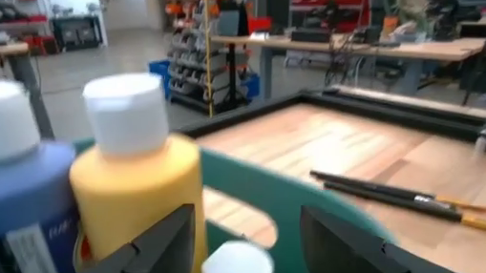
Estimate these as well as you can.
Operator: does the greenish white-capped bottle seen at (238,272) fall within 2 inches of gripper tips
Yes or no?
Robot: yes
